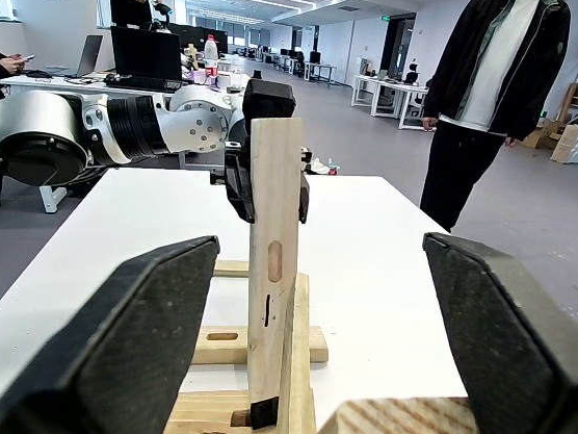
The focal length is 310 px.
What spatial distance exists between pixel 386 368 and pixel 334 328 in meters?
0.074

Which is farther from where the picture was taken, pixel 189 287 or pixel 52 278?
pixel 52 278

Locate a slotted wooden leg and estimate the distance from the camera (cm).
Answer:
[276, 275], 24.5 cm

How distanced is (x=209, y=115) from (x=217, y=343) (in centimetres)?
23.3

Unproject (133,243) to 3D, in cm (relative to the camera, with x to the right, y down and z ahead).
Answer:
(-24.5, 4.2, 51.6)

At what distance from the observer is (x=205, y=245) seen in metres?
0.093

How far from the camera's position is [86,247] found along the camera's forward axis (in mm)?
502

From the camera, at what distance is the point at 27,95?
0.288 meters

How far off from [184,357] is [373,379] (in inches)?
11.58

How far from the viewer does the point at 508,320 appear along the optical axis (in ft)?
0.187

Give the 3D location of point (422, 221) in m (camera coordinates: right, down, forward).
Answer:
(0.284, 0.009, 0.654)

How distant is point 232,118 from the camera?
0.321 m

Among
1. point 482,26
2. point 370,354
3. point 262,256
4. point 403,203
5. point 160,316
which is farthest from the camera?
point 482,26

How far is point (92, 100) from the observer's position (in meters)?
0.316

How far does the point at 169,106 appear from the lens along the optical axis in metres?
0.330

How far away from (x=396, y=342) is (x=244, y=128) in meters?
0.291

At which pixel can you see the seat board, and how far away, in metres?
(224, 419), 0.252 metres

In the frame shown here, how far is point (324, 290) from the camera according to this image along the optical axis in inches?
17.21

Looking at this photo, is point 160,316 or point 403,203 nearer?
point 160,316
